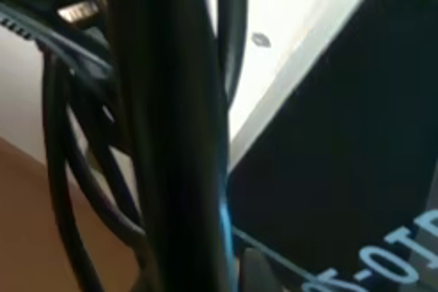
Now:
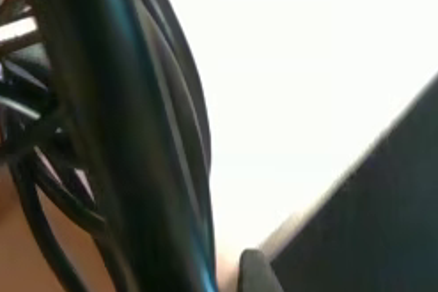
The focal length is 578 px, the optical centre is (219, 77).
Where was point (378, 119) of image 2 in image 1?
[321, 36]
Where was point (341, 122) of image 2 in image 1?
[284, 41]
